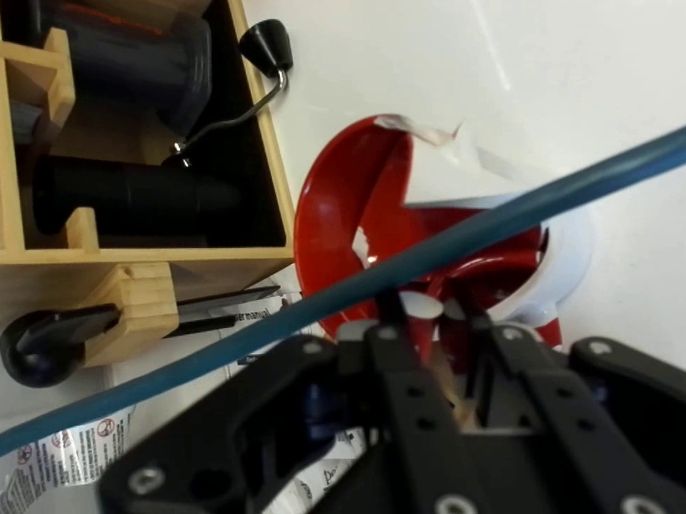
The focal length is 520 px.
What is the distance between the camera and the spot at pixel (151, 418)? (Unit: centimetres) about 41.4 centimetres
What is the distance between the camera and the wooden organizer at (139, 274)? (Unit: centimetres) about 28.6 centimetres
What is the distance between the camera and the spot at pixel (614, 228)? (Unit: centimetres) about 23.8 centimetres
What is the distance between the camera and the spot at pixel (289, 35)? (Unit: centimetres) about 39.4 centimetres
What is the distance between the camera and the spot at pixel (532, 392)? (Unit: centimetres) about 9.8 centimetres
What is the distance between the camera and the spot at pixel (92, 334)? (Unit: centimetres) about 29.5 centimetres
